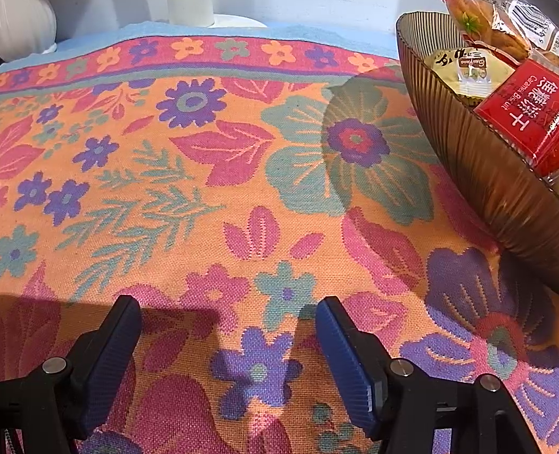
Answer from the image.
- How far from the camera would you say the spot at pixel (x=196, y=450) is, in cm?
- 9.0 cm
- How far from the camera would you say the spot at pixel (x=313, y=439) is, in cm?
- 9.6 cm
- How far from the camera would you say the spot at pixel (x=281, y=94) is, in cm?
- 21.8 cm
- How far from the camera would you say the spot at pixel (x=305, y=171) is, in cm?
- 17.4 cm
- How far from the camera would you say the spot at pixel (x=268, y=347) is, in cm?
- 11.6 cm
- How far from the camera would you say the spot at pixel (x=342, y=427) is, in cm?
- 9.9 cm
